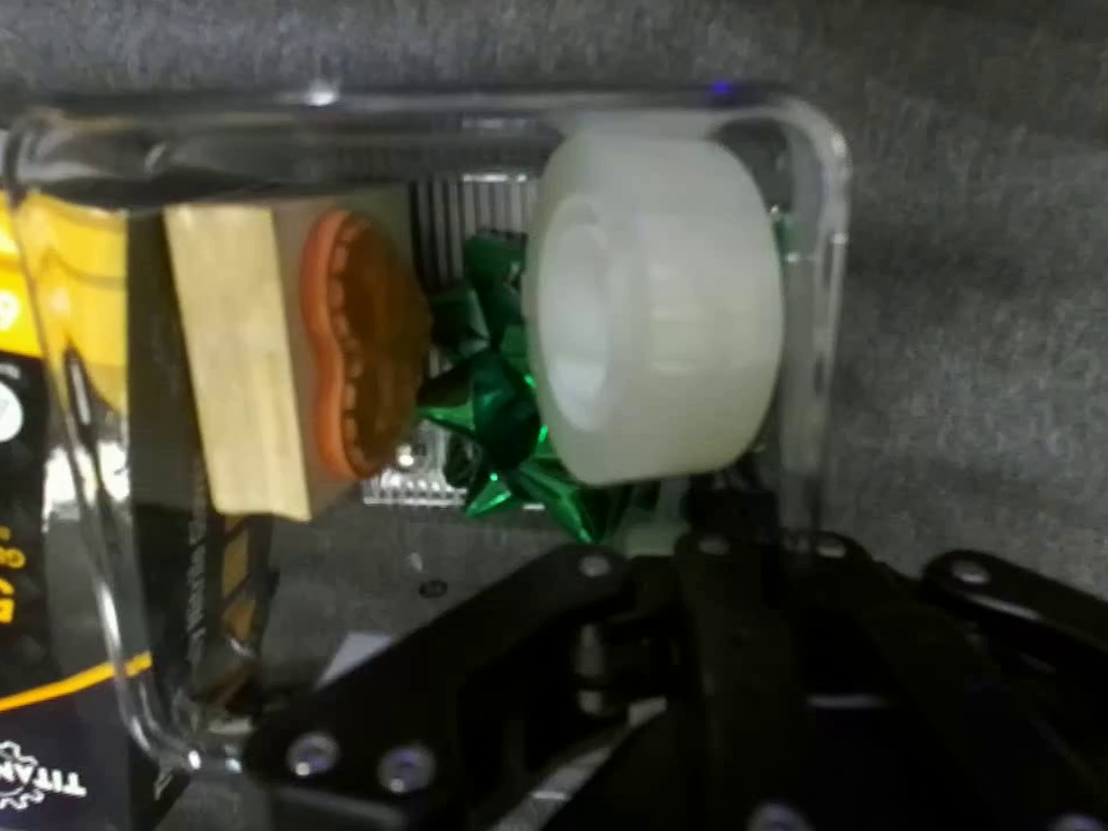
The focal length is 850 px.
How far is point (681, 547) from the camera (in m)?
0.128
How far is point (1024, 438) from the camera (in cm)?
18.4
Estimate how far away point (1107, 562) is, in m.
0.193
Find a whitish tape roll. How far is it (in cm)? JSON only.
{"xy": [650, 286], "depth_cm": 10.9}
